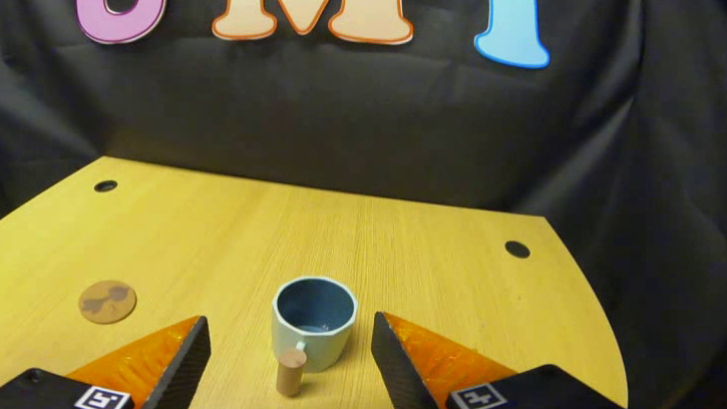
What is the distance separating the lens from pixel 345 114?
583mm

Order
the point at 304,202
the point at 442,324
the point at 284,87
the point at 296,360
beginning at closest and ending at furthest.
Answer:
the point at 296,360 < the point at 442,324 < the point at 284,87 < the point at 304,202

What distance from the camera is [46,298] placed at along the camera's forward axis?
255 mm

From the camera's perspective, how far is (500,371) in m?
0.10

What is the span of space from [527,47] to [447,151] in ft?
0.99

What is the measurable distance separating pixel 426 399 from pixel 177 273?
409 millimetres

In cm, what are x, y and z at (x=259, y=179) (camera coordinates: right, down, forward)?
(-22.2, -5.9, 66.2)

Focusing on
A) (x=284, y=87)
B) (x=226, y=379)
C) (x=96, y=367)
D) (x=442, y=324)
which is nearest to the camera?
(x=96, y=367)

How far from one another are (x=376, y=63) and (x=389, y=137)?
0.532 ft

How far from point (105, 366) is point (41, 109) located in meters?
0.74

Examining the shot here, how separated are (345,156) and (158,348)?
1.861 feet

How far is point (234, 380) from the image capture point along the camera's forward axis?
27.0 cm

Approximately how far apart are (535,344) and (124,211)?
2.351ft

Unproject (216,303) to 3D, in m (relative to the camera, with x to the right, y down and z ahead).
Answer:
(-0.177, 0.145, 0.357)

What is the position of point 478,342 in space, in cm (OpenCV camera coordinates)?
(15.8, 20.1, 36.6)

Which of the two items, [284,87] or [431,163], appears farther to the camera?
[431,163]

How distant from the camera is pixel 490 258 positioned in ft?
1.75

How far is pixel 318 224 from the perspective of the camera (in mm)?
557

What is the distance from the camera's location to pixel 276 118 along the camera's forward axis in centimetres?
58.5

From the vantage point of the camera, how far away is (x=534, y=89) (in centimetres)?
54.9

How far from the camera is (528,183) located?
0.67 meters

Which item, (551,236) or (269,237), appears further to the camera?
(551,236)

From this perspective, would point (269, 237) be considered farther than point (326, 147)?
No
